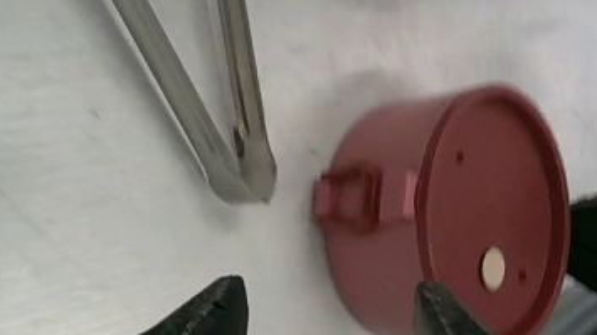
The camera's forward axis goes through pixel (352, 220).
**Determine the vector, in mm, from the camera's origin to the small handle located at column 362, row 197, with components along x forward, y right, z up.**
[318, 5, 11]

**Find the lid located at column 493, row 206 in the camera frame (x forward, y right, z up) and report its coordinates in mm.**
[366, 78, 8]

